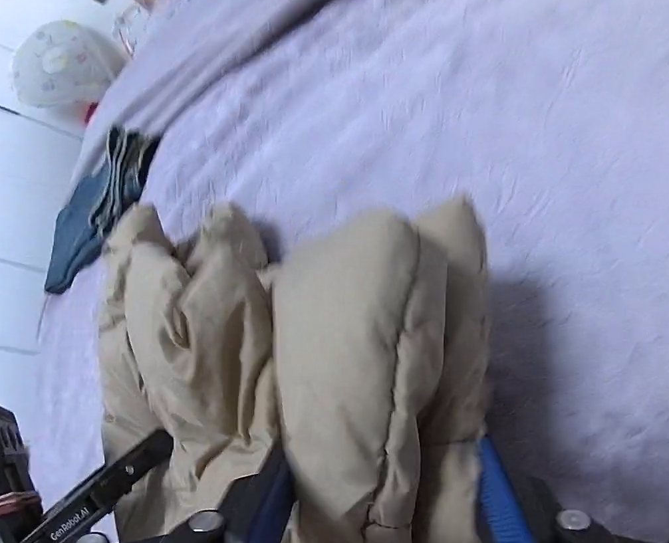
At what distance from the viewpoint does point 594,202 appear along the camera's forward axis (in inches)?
6.78

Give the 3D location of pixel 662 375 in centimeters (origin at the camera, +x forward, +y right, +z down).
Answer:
(12.9, 13.8, 3.9)

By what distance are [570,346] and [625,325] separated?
2.8 centimetres

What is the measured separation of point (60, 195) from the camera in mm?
1619

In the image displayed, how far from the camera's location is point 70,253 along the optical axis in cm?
72.4

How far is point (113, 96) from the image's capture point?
1.043 m

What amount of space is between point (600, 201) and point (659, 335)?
73 mm

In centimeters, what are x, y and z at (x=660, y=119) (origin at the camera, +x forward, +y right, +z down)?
(15.3, 16.3, -8.9)

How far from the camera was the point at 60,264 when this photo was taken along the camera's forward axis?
761mm

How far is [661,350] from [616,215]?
7.0 centimetres

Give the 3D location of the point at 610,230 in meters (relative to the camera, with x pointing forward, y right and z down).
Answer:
(0.164, 0.130, -0.025)

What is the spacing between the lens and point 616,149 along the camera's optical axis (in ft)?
0.555

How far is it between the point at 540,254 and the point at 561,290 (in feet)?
0.068

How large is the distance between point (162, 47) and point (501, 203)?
100.4 centimetres

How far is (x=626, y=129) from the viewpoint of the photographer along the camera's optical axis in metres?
0.166

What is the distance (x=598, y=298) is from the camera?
158 millimetres

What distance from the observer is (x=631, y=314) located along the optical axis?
0.147m
